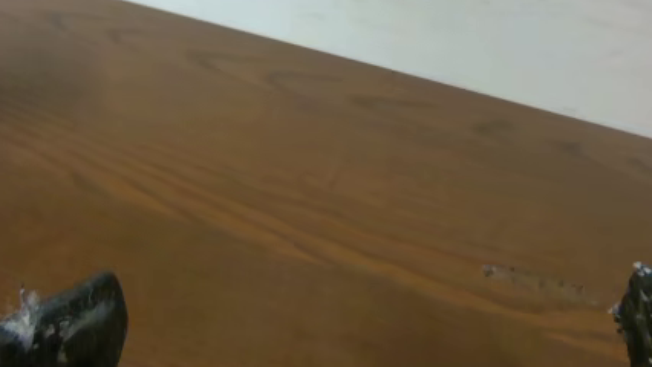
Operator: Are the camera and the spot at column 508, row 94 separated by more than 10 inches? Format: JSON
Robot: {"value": true}
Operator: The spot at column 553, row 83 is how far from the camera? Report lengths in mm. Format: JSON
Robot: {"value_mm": 543}
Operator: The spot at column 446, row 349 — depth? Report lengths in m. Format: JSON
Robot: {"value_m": 0.294}
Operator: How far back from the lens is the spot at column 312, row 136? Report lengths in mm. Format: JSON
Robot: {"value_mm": 461}
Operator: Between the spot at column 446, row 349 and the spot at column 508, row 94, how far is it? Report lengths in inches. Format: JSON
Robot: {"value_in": 14.5}
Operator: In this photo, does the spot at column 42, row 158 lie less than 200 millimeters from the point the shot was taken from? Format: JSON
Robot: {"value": false}
